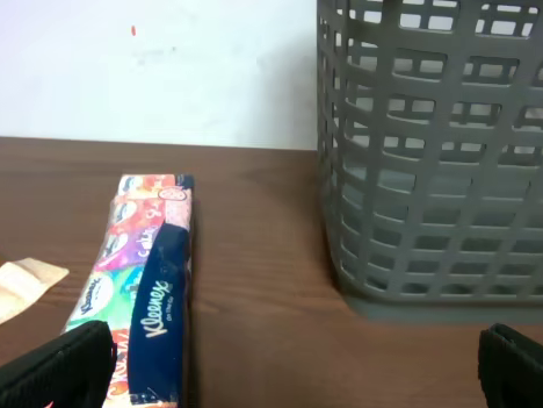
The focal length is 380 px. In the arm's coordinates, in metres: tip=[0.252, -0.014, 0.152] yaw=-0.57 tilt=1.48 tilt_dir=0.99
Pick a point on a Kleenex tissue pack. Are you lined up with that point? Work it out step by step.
Kleenex tissue pack: at (149, 295)
Spot straight below the gripper: below the image
Error right in the image ≈ -0.091 m
Error up in the image ≈ 0.121 m
Image right, in the arm's axes = (cos(yaw), sin(yaw)) = (cos(-0.57), sin(-0.57)) = (0.842, -0.540)
Image up, in the arm's axes = (-sin(yaw), cos(yaw)) = (0.540, 0.842)
Move = error right × image right + error up × image up = -0.091 × (0.842, -0.540) + 0.121 × (0.540, 0.842) = (-0.011, 0.151) m
Goal = tip + move = (0.252, -0.014) + (-0.011, 0.151) = (0.241, 0.137) m
Length of the move = √((-0.011)² + 0.151²) = 0.151 m
Lined up (within 0.02 m)? 0.151 ≥ 0.02, so no
